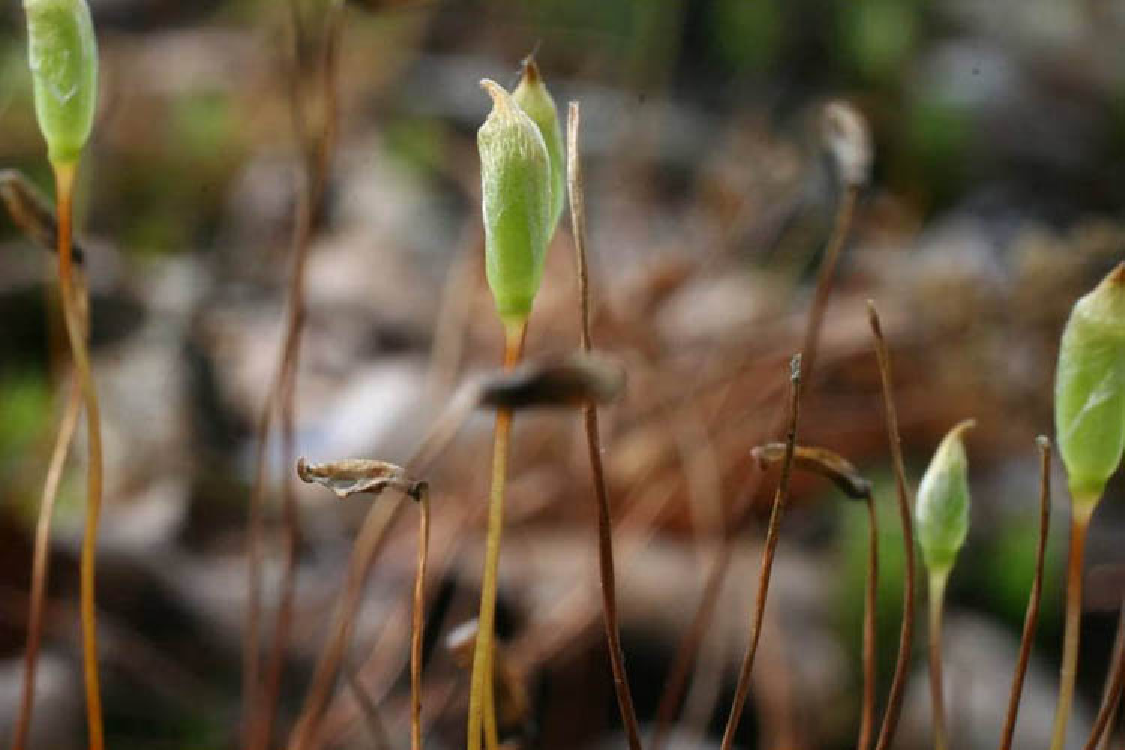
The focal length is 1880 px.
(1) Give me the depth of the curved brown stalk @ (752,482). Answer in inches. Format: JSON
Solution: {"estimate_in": 2.4}
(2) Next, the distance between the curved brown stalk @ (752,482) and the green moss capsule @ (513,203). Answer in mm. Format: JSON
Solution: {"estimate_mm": 21}
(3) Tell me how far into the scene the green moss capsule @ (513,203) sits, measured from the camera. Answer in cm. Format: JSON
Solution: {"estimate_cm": 4.2}
